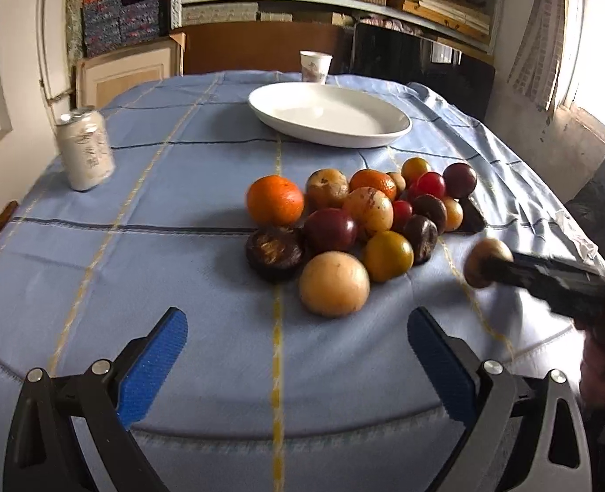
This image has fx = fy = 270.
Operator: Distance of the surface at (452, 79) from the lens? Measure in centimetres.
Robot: 116.8 cm
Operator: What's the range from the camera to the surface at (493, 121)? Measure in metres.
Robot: 1.317 m
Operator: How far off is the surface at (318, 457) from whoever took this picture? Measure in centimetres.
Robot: 10.4 cm
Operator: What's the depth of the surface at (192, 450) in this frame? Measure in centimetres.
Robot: 10.0 cm
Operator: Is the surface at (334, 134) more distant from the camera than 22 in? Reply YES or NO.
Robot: NO
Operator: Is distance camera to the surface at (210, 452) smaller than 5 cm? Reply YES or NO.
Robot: NO
